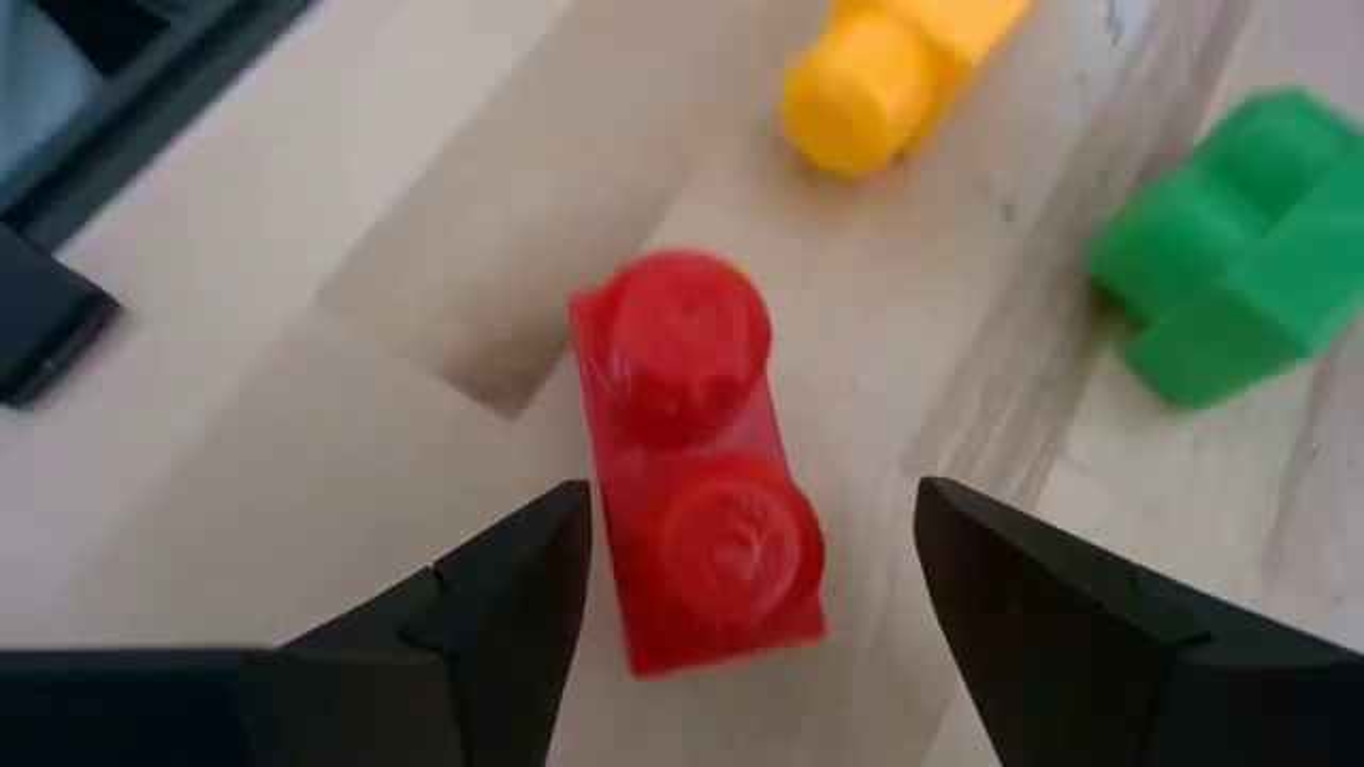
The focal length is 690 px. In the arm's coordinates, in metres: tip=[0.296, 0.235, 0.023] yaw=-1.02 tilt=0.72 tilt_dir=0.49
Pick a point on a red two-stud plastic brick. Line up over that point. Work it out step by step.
Red two-stud plastic brick: at (712, 525)
Where the gripper would land: (751, 504)
Offset right in the image ≈ -0.009 m
Offset up in the image ≈ -0.006 m
Image right, in the arm's axes = (cos(yaw), sin(yaw)) = (cos(-1.02), sin(-1.02)) = (0.523, -0.852)
Image up, in the arm's axes = (-sin(yaw), cos(yaw)) = (0.852, 0.523)
Move = offset right · image right + offset up · image up = -0.009 · (0.523, -0.852) + (-0.006) · (0.852, 0.523) = (-0.010, 0.005) m
Target = tip + move = (0.296, 0.235) + (-0.010, 0.005) = (0.286, 0.240) m
Length of the move = √((-0.010)² + 0.005²) = 0.011 m
Already lined up (within 0.02 m)? 0.011 < 0.02, so yes
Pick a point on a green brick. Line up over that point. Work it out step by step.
Green brick: at (1228, 254)
Where the gripper would land: (751, 504)
Offset right in the image ≈ 0.087 m
Offset up in the image ≈ 0.045 m
Image right, in the arm's axes = (cos(yaw), sin(yaw)) = (cos(-1.02), sin(-1.02)) = (0.523, -0.852)
Image up, in the arm's axes = (-sin(yaw), cos(yaw)) = (0.852, 0.523)
Move = offset right · image right + offset up · image up = 0.087 · (0.523, -0.852) + 0.045 · (0.852, 0.523) = (0.084, -0.051) m
Target = tip + move = (0.296, 0.235) + (0.084, -0.051) = (0.380, 0.184) m
Length of the move = √(0.084² + (-0.051)²) = 0.098 m
Already lined up (within 0.02 m)? 0.098 ≥ 0.02, so no
